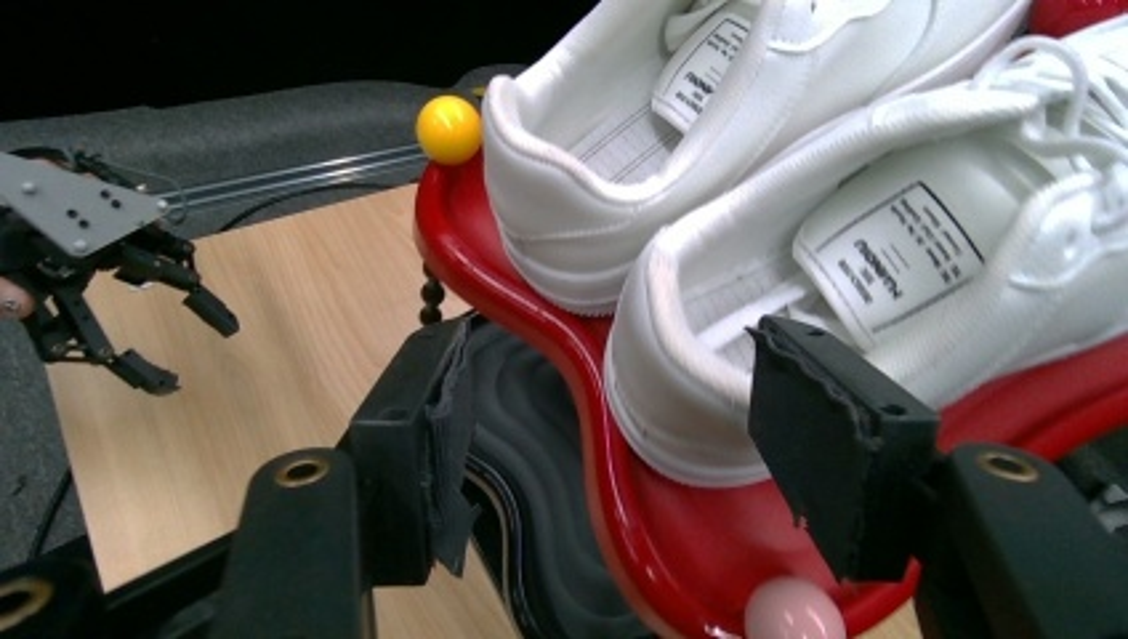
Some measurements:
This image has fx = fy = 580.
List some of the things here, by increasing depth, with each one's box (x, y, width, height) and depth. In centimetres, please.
- white sneaker: [604, 16, 524, 471], 17.3 cm
- white sneaker: [482, 0, 548, 314], 25.2 cm

